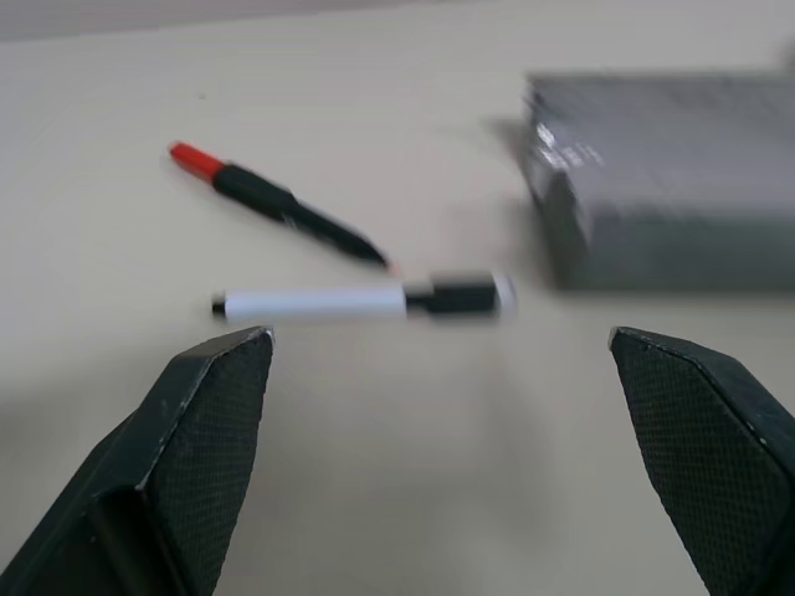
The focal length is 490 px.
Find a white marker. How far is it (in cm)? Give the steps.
Pixel: (487, 294)
Opposite edges: (212, 301), (514, 294)
Span in pixels = √((514 - 212)² + (301 - 294)²) = 302 px
Physical span ≈ 10.9 cm
Depth = focal length · physical span / span in pixels = 490 · 10.9 / 302 = 17.7 cm
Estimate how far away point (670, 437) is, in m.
0.080
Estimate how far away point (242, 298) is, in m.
0.178
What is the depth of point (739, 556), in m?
0.063
